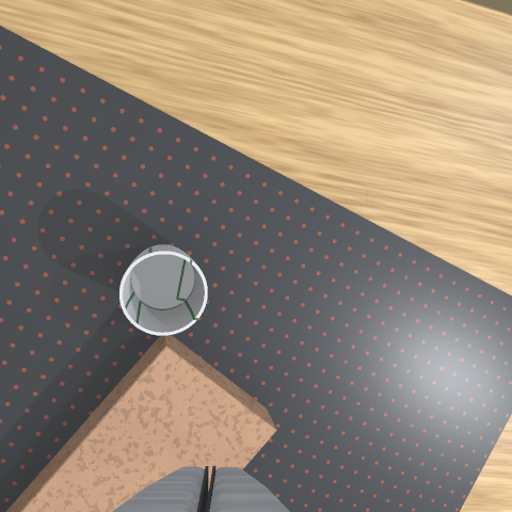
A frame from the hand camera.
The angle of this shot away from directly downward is 14 deg.
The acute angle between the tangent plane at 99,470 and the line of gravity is 90 deg.
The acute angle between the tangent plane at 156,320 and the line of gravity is 4 deg.
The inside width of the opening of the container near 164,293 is 42 millimetres.
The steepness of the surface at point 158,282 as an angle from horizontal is 0 deg.
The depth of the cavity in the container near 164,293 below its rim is 39 millimetres.
